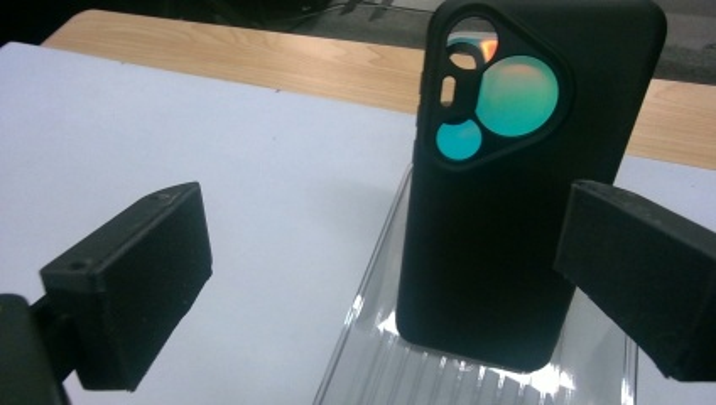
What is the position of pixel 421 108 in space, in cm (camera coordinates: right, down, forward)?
(2.6, -3.8, 15.0)

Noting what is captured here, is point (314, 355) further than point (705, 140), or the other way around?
point (705, 140)

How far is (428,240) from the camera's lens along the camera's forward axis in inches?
6.83

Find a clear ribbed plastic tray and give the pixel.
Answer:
[380, 372]

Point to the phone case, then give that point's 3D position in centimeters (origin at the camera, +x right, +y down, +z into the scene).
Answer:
[527,181], at (6.9, -0.8, 14.9)

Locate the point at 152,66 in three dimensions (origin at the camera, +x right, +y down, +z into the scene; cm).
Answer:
(-23.7, -15.7, 42.2)

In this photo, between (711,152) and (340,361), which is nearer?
(340,361)

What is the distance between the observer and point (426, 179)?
160 millimetres

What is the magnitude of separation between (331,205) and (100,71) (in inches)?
13.04

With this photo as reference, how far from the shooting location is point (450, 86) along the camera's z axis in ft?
0.48

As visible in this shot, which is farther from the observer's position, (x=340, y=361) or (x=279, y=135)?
(x=279, y=135)

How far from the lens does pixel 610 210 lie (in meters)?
0.07

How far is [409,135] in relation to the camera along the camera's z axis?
11.11 inches

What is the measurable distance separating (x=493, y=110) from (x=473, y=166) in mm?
24

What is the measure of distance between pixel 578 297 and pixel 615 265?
0.15 metres

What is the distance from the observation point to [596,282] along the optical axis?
79mm

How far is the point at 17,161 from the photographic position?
1.127 ft

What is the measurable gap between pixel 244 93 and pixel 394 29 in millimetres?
1240

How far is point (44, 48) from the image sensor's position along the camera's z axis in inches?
17.52
